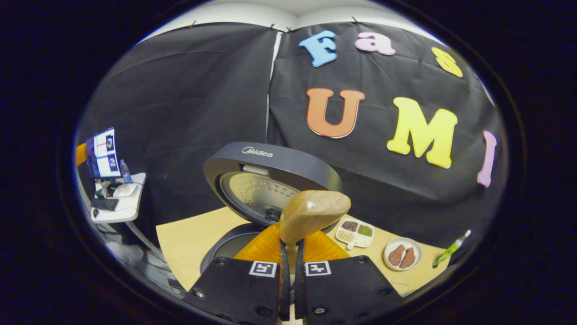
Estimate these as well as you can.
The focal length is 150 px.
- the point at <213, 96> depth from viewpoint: 80 cm
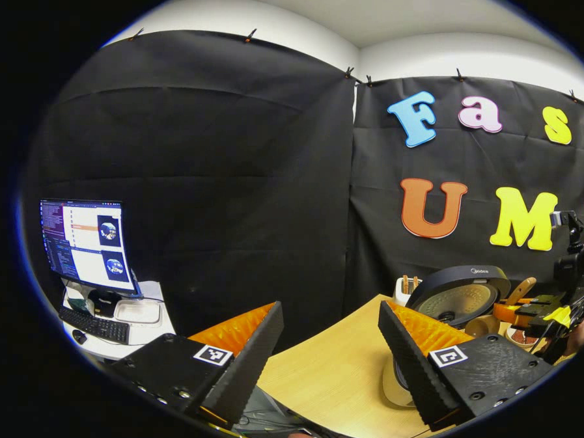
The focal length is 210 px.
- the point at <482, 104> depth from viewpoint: 50 cm
